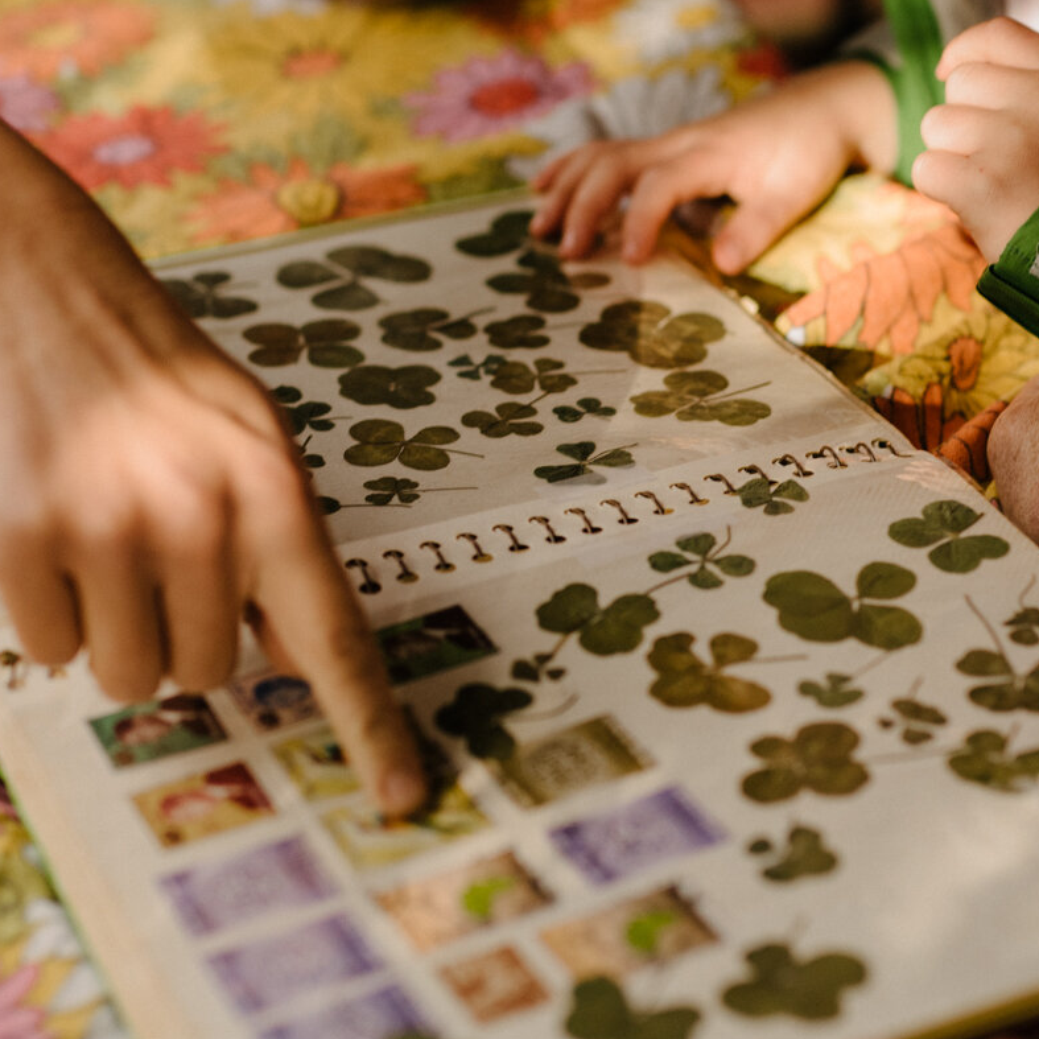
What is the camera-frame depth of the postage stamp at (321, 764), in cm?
42.5
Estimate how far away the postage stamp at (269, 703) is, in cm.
44.6
